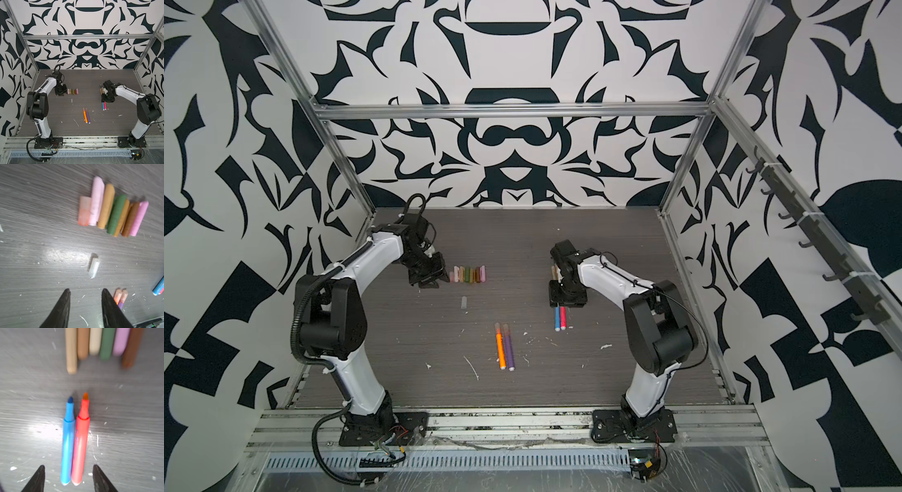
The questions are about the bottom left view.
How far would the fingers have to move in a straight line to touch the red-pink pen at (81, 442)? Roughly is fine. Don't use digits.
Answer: three centimetres
